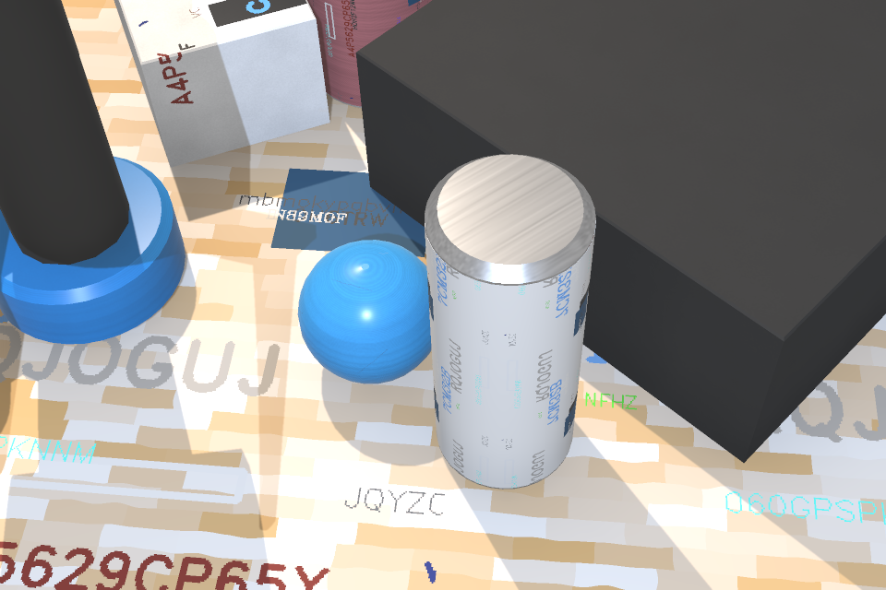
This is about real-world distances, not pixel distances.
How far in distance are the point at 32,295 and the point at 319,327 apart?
0.119 metres

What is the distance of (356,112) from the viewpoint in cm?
60.3

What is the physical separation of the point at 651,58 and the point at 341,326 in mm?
164

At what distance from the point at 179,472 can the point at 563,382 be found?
0.520 ft

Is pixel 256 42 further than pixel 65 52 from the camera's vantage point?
Yes

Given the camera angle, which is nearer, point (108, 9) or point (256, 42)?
point (256, 42)

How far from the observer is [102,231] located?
502 mm

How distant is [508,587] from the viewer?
45.3cm

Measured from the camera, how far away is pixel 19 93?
0.433 metres

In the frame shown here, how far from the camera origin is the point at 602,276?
1.556 feet

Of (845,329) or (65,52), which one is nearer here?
(65,52)

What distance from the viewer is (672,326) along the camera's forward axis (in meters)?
0.460

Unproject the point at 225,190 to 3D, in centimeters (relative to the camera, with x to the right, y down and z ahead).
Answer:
(-9.9, -4.8, 57.4)

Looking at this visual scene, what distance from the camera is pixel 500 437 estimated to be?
1.453 ft

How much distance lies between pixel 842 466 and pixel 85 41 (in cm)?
41.8

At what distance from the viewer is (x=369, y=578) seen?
1.499 ft

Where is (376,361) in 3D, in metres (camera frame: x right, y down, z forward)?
(-0.025, 0.025, 0.474)
